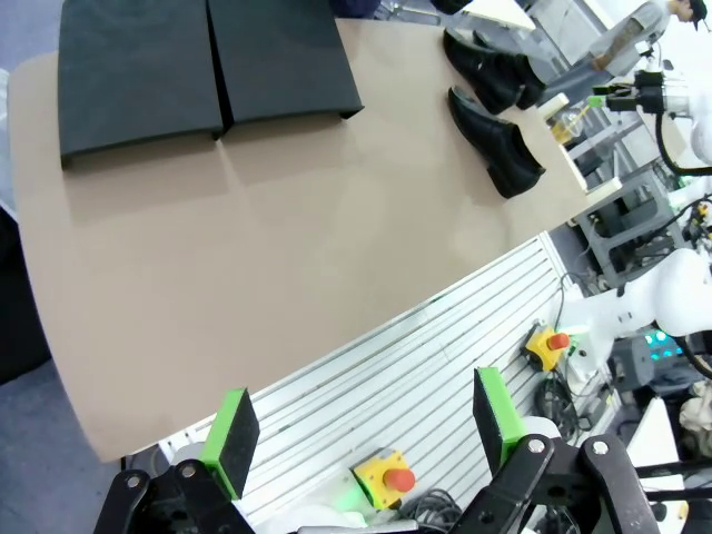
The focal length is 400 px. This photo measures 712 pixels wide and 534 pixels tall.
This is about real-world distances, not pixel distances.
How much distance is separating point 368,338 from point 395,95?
0.467m

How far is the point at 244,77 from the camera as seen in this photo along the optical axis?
1.619ft

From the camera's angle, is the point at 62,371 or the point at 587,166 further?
the point at 587,166

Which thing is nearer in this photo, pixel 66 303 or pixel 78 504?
pixel 66 303

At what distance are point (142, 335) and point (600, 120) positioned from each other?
450.8cm

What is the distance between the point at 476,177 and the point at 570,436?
64.2 cm

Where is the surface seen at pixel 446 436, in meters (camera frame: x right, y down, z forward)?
(0.167, 0.311, 0.715)

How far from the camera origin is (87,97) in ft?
1.241

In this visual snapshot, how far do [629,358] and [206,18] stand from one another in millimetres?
2205

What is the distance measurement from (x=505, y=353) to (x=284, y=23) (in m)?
0.779

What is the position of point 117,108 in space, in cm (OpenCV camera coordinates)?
(-29.3, -20.1, 40.0)

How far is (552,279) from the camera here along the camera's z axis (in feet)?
3.298

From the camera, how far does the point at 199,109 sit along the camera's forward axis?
17.96 inches

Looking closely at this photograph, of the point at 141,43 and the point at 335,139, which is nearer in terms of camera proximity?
the point at 141,43

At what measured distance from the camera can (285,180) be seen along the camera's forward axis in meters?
0.564

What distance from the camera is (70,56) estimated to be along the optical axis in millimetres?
362

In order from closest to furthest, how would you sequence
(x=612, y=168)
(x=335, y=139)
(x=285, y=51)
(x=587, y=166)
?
(x=285, y=51) → (x=335, y=139) → (x=587, y=166) → (x=612, y=168)

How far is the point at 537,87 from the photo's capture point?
2.955 feet

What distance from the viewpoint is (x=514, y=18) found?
1.225 m

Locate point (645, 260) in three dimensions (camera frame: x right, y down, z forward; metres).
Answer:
(2.148, -0.096, 2.487)

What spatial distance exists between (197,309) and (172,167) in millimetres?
198

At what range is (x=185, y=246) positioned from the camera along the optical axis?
0.470m

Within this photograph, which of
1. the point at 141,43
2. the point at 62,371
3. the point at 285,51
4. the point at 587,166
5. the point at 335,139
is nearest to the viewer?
the point at 62,371
